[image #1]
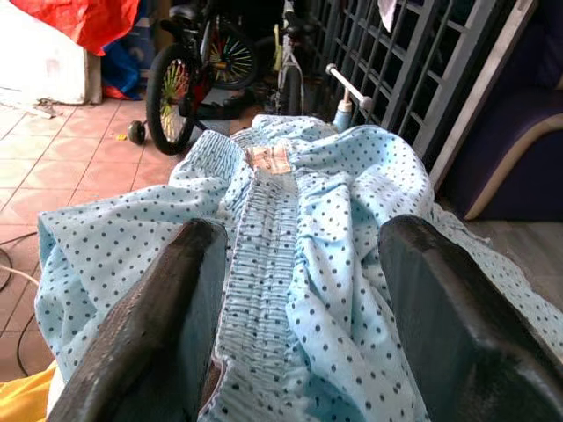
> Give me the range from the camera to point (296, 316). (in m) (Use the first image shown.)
0.129 m
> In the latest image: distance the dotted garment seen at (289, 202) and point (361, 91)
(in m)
1.154 m
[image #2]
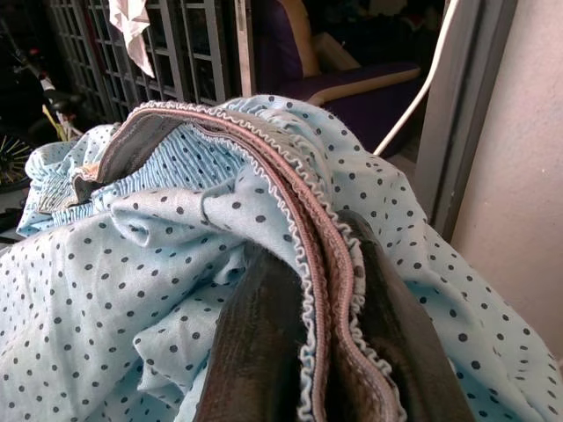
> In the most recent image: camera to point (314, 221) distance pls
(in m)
0.061 m
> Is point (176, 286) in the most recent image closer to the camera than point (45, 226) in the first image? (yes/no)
yes
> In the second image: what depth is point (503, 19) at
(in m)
0.440 m
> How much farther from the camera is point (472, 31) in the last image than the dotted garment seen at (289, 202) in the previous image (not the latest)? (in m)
0.264 m
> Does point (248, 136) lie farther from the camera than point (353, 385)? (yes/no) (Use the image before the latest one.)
yes
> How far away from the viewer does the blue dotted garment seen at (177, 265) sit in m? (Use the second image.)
0.091 m
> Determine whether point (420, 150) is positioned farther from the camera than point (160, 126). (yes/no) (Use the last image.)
yes
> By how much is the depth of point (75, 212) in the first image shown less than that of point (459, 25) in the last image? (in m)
0.275 m
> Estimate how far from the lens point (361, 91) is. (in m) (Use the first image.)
1.239 m
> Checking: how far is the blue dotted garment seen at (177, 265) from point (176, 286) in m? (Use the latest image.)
0.005 m
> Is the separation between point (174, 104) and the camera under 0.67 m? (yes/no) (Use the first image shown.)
no
